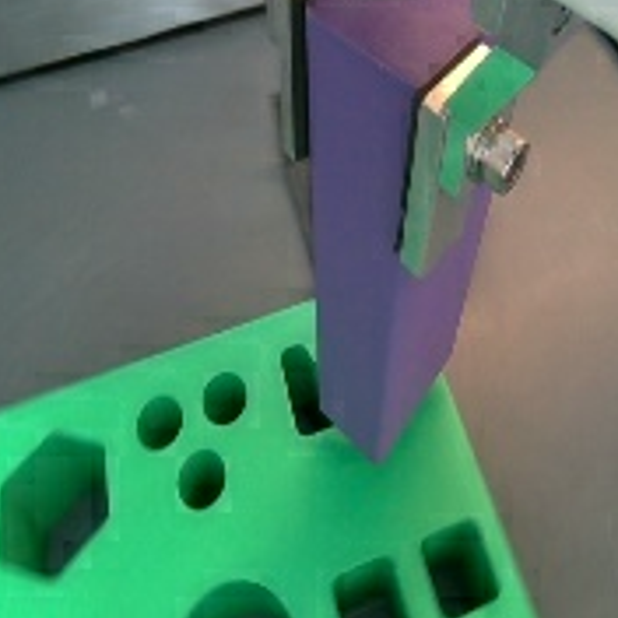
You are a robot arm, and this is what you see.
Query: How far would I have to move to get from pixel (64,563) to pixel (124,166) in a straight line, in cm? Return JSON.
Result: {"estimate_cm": 22.0}
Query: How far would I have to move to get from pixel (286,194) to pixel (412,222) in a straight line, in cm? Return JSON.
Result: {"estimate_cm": 26.8}
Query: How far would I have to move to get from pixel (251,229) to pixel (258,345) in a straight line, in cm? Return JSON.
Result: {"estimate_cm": 11.5}
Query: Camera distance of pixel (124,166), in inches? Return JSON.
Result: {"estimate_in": 16.4}
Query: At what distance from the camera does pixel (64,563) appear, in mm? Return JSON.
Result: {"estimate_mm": 288}
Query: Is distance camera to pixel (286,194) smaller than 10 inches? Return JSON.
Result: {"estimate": false}
